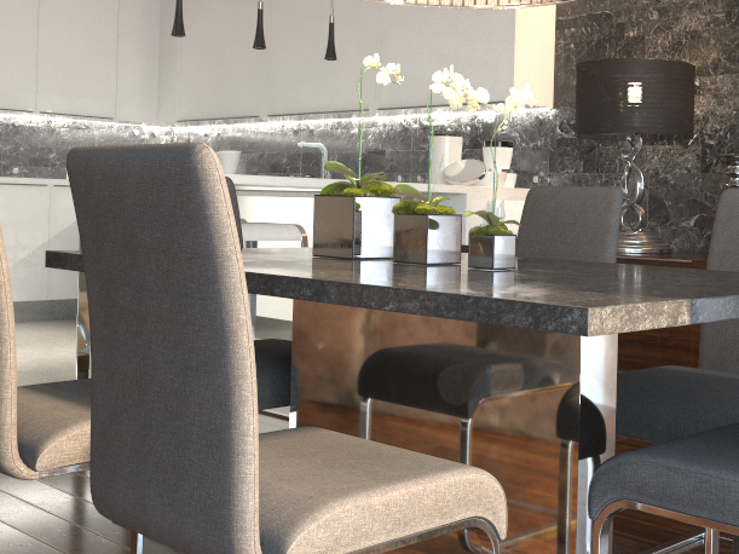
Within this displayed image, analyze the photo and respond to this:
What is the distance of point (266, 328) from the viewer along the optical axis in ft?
22.8

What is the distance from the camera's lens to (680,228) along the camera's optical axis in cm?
538

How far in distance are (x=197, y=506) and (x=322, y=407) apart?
1152 mm

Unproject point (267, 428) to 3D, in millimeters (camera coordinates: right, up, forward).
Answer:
(-391, -590, 4282)

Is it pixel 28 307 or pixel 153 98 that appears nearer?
pixel 28 307

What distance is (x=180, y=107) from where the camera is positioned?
823 cm

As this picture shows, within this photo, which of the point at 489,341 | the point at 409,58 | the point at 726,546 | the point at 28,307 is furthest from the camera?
the point at 28,307

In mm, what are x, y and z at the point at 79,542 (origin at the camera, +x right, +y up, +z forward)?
(-739, -678, 2890)

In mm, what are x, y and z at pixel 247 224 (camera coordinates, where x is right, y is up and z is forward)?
(-469, 207, 4203)

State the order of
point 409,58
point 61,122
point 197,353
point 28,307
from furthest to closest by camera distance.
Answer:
point 61,122 → point 28,307 → point 409,58 → point 197,353

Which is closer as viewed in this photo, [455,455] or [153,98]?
[455,455]

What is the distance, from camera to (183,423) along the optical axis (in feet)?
4.81

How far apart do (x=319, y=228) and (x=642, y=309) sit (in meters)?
1.20

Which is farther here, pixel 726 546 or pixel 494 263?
pixel 726 546

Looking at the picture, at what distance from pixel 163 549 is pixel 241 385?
1.58 metres

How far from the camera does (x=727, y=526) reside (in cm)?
164

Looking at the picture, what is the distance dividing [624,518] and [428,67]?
3.72 metres

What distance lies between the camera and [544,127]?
19.7 feet

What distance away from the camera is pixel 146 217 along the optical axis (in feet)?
4.77

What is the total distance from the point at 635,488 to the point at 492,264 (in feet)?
2.05

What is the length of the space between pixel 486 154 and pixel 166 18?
347 cm

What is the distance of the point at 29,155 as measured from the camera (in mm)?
8193

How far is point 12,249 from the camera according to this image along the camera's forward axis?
7.56 meters
